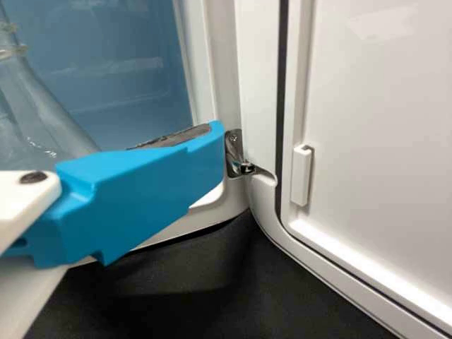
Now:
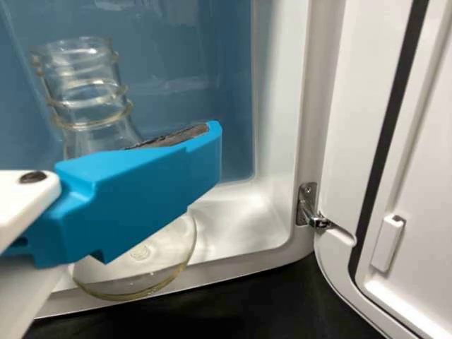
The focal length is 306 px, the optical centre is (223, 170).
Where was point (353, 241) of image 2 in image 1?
[275, 181]
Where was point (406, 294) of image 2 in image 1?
[325, 227]
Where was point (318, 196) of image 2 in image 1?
[242, 143]
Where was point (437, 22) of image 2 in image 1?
out of view
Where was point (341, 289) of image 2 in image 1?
[273, 234]
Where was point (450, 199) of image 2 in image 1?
[345, 116]
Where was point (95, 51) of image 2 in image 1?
out of view
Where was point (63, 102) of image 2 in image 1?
out of view
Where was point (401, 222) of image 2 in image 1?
[309, 151]
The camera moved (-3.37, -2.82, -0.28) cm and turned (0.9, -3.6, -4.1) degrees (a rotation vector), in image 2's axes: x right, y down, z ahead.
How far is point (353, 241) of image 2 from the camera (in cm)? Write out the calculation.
Same point in image 1: (275, 181)
Lens distortion: small
With the camera's turn undone = (275, 181) rotated by (-0.9, 3.6, 4.1) degrees = (294, 190)
Shift in x = 294 - 353 = -59 px
Pixels from centre = 294 - 223 = 71 px
Depth = (focal length × move right - pixels from centre × move ahead) / shift = (306 × (-3.37) - 71 × (-0.28)) / (-59) = (-1031.22 - (-19.88)) / (-59) = -1011.34 / (-59) = 17.1 cm
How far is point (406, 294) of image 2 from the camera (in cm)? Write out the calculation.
Same point in image 1: (325, 227)
Lens distortion: small
With the camera's turn undone = (325, 227) rotated by (-0.9, 3.6, 4.1) degrees = (343, 241)
Shift in x = 343 - 406 = -63 px
Pixels from centre = 343 - 223 = 120 px
Depth = (focal length × move right - pixels from centre × move ahead) / shift = (306 × (-3.37) - 120 × (-0.28)) / (-63) = (-1031.22 - (-33.6)) / (-63) = -997.62 / (-63) = 15.8 cm
